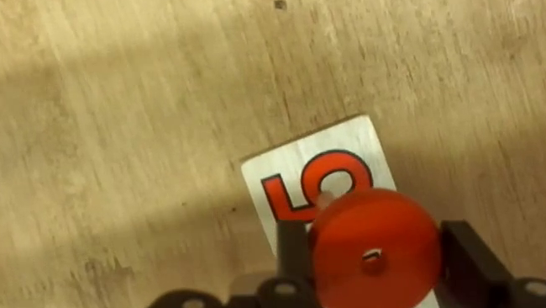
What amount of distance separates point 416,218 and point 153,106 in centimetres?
12.4

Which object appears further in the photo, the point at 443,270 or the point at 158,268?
the point at 158,268

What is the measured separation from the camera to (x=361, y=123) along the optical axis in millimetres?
245

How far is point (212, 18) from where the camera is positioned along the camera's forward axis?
242 millimetres

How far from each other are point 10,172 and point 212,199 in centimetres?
8.1

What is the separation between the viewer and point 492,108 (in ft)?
0.81

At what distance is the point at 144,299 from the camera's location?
25.2 centimetres

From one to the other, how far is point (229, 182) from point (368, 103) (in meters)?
0.06

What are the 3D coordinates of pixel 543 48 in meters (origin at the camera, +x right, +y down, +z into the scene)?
(0.106, -0.041, 0.246)

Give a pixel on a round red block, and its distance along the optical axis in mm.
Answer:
(376, 264), 162 mm

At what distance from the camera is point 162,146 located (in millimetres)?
246

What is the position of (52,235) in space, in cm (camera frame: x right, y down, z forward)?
(-9.0, 3.3, 24.8)

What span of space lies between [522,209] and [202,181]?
0.429 feet

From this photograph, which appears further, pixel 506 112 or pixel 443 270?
pixel 506 112

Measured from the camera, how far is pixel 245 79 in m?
0.24

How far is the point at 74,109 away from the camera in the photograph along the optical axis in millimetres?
243

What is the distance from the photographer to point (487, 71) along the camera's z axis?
247 millimetres
